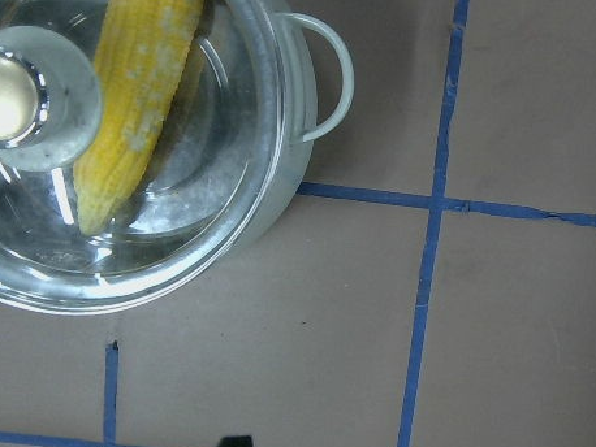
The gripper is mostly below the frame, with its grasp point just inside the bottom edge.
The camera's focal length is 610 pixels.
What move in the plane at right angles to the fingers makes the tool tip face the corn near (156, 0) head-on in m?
0.151 left, 0.170 up
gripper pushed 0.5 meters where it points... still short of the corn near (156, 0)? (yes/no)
no
